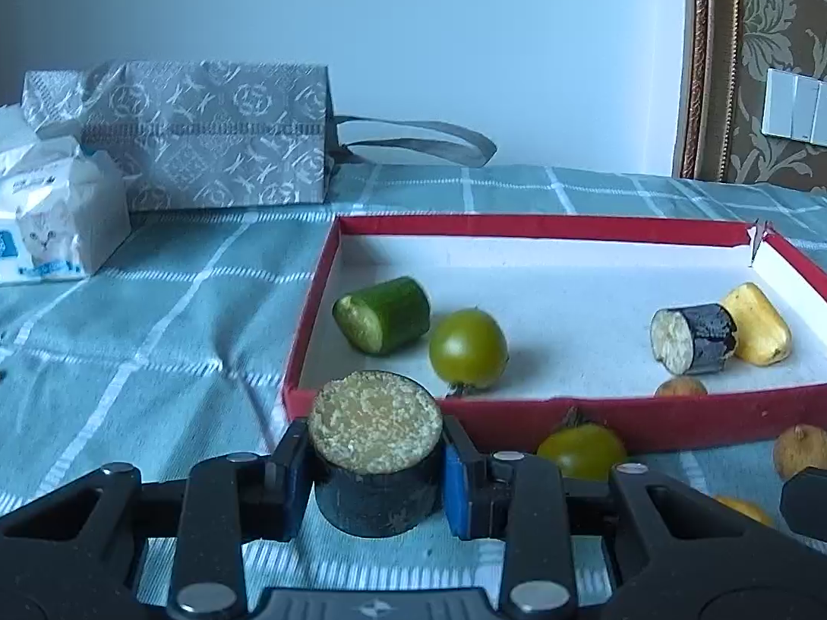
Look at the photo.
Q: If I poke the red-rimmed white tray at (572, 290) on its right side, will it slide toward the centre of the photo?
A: Yes
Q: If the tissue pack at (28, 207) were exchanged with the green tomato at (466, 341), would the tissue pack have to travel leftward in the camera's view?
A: No
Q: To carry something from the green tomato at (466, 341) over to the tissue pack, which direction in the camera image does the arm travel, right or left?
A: Left
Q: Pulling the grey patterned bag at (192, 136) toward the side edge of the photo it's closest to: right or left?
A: Left
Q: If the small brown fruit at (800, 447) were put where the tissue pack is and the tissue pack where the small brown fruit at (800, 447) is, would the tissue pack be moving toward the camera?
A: Yes
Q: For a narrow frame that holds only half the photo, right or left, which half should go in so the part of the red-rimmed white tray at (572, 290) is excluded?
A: Left
